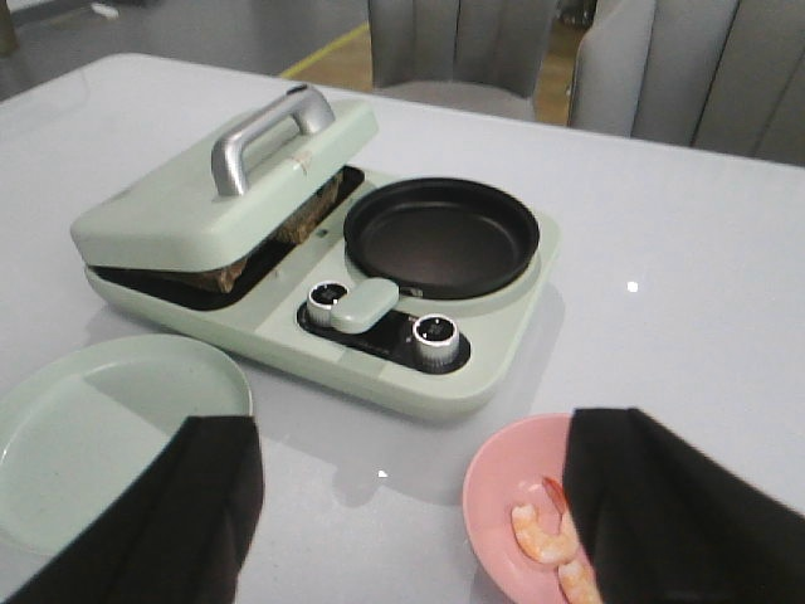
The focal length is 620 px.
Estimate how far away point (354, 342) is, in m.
0.437
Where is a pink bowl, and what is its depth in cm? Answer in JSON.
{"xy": [523, 452], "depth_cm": 38.7}
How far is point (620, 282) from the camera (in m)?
0.588
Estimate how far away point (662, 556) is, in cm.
7.3
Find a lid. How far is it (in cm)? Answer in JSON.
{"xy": [205, 208], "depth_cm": 44.1}
